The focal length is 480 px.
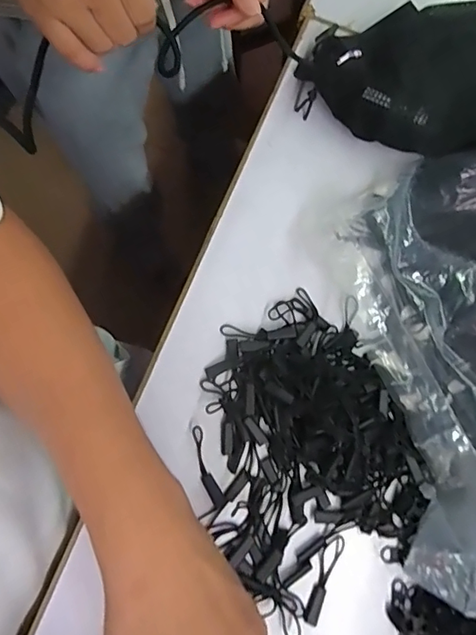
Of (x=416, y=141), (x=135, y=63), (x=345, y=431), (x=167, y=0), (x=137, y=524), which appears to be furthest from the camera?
(x=135, y=63)

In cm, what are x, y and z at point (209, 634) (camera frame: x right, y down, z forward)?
(-1.2, 13.9, 24.6)

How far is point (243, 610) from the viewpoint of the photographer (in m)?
0.267

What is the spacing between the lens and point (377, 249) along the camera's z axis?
1.387ft

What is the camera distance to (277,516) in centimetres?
38.3

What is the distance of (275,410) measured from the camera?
0.382 m

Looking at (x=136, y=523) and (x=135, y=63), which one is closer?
(x=136, y=523)

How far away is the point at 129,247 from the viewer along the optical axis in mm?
1254

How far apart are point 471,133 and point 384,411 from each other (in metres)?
0.261

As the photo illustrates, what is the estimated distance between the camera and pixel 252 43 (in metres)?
1.157

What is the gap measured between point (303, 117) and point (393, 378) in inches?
10.08

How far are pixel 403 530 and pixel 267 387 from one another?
5.58 inches

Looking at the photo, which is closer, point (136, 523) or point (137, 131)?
point (136, 523)

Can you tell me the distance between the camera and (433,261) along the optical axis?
36.5 cm

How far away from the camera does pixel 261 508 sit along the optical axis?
1.246ft

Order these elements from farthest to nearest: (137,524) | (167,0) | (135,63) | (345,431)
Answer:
(135,63) > (167,0) > (345,431) > (137,524)

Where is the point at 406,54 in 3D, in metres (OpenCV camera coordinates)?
(0.151, -0.235, 0.394)

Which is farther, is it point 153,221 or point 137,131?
point 153,221

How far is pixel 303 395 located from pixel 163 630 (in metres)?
0.181

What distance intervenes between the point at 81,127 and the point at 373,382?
1.758ft

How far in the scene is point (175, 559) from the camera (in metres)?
0.259

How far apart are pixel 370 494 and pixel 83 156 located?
62.9 cm

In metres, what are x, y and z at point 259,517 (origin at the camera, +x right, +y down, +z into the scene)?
(0.016, 0.141, 0.378)
